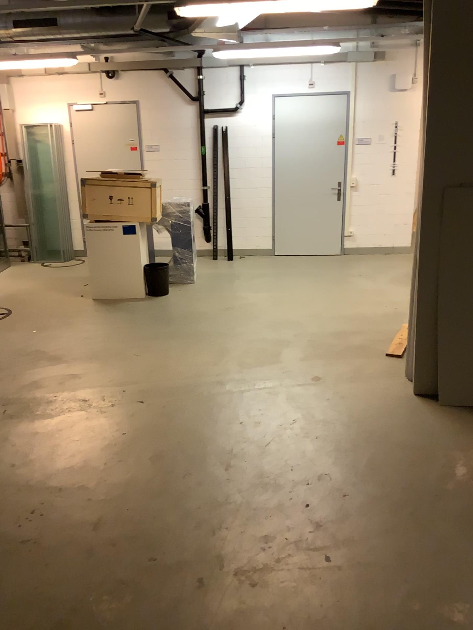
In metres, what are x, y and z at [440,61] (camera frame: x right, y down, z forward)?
(1.24, -1.49, 3.16)

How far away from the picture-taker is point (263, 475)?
271 centimetres

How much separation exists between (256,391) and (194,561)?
1.60 metres

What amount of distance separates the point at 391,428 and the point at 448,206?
144 centimetres

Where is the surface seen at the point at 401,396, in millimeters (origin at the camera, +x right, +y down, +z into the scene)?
(1109, 589, 3492)

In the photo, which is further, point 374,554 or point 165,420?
point 165,420

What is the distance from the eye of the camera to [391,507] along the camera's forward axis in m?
2.43

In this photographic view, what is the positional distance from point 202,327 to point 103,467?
7.49 ft

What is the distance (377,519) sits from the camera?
2355mm

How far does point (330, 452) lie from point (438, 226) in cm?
161

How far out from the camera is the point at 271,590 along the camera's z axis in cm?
200

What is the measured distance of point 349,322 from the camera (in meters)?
4.93

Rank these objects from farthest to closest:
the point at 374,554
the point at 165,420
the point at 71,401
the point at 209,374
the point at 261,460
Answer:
the point at 209,374 → the point at 71,401 → the point at 165,420 → the point at 261,460 → the point at 374,554

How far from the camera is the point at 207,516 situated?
242 centimetres

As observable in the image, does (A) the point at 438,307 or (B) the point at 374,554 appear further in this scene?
(A) the point at 438,307

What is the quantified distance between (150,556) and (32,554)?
0.51 m

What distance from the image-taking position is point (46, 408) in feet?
11.4

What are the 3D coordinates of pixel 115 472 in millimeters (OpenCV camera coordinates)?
(-635, 873, 2775)

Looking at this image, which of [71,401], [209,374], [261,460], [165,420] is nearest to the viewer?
[261,460]

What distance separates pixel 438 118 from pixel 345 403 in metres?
1.88

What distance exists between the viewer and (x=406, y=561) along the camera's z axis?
2.12 metres

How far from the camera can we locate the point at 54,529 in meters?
2.38
